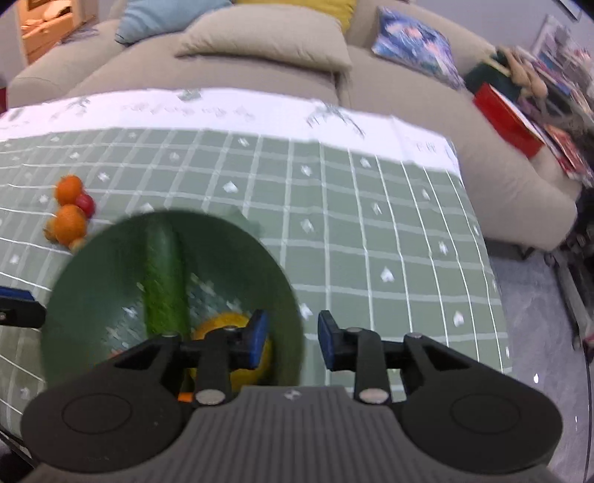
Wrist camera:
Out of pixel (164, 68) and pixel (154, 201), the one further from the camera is pixel (164, 68).
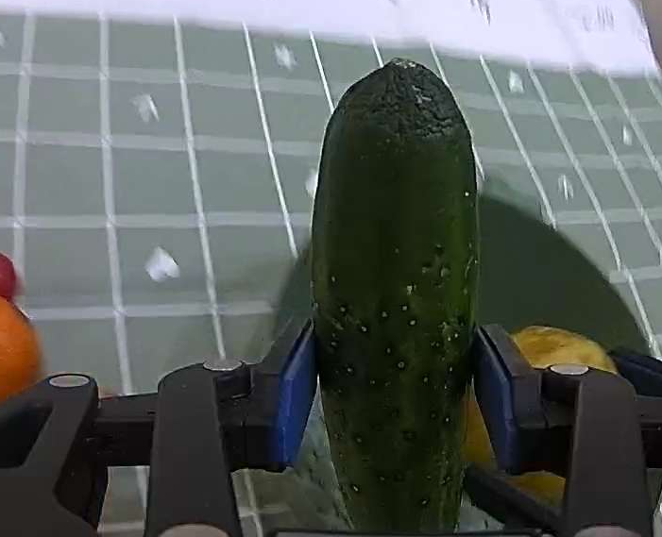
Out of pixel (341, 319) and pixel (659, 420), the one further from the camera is pixel (341, 319).
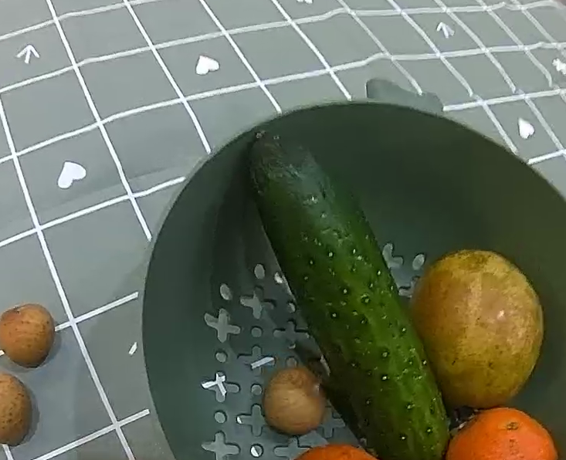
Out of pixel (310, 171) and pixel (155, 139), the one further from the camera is pixel (155, 139).
